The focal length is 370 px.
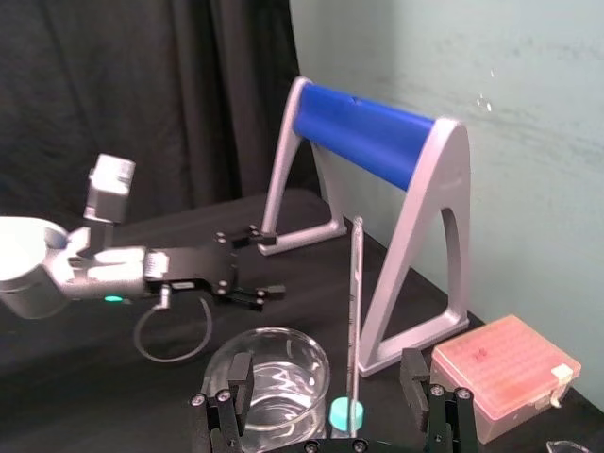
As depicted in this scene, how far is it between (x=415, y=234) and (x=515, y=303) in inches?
21.06

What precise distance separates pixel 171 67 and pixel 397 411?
1.002 meters

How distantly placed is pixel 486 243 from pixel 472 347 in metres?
0.457

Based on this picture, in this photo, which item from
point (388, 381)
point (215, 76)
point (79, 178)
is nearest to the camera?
point (388, 381)

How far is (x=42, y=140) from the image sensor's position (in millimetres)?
1124

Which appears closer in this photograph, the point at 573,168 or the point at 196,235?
the point at 573,168

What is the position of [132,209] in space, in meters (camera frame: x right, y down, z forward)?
(-0.589, -0.077, 1.260)

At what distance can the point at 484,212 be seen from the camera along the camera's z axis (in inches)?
30.06

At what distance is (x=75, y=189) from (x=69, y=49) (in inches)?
16.65

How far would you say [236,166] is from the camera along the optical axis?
1091 millimetres

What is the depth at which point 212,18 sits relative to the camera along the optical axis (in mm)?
888

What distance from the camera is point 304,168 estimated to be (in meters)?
1.248

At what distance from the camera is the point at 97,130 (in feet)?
3.715

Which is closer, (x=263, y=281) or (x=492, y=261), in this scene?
(x=263, y=281)

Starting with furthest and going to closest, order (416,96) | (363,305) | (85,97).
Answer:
(85,97)
(416,96)
(363,305)

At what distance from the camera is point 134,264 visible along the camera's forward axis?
0.389 m

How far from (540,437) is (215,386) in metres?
0.313

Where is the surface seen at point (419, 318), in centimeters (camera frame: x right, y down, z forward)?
(15.3, 11.6, 49.8)

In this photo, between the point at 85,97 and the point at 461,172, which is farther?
the point at 85,97

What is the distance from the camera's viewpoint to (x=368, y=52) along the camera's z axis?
3.194 ft

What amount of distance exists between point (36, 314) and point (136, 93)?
88.5 cm

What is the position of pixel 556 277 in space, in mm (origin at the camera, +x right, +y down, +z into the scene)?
(447, 81, 657)

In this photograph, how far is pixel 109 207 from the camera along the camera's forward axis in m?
0.302
